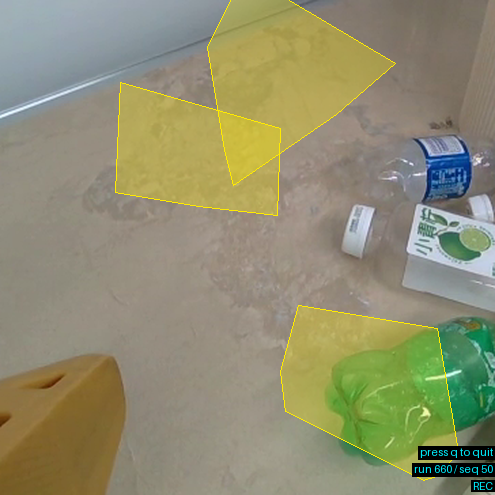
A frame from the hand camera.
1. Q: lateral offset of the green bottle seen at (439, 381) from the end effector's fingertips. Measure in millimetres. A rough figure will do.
Right 71mm.
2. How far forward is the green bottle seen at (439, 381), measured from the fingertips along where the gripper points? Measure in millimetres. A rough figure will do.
Approx. 151mm.
